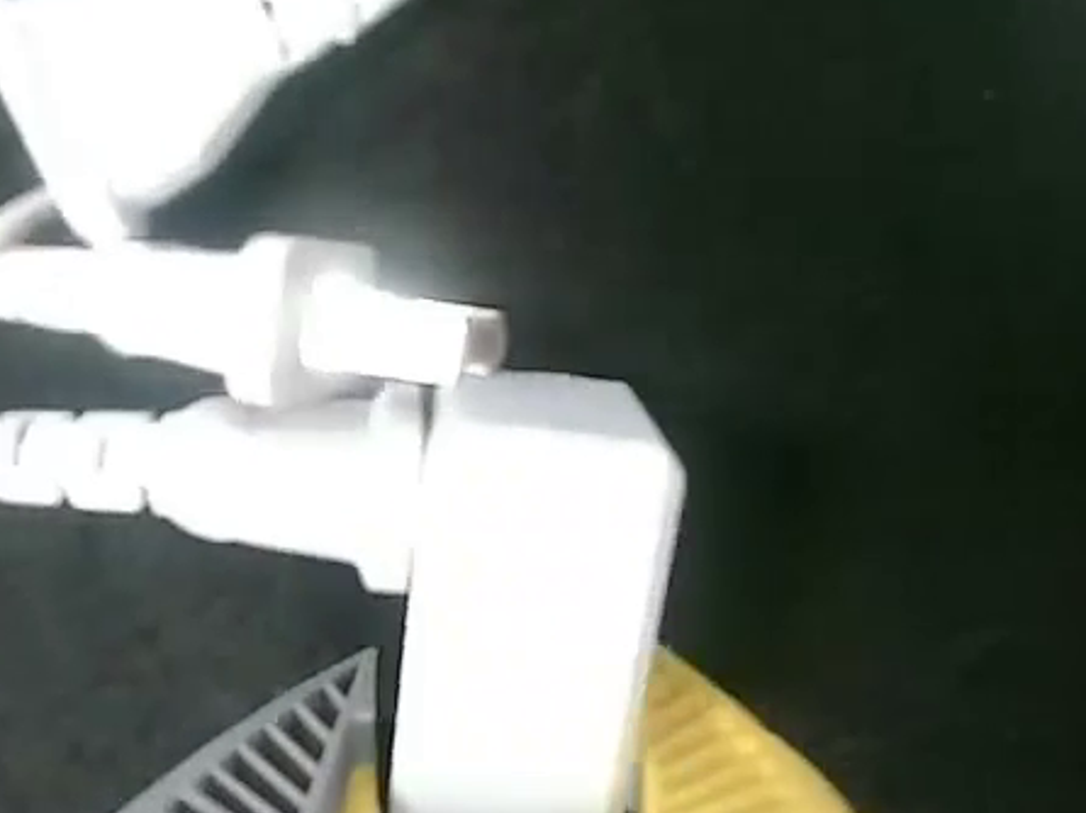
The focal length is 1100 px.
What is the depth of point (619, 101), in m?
0.108
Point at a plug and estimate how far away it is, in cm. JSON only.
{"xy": [286, 315], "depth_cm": 9.6}
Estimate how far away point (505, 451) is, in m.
0.091
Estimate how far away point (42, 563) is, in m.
0.126
